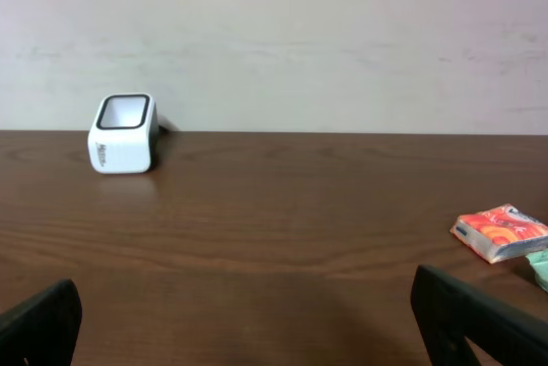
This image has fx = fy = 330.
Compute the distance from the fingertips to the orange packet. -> 34.0 cm
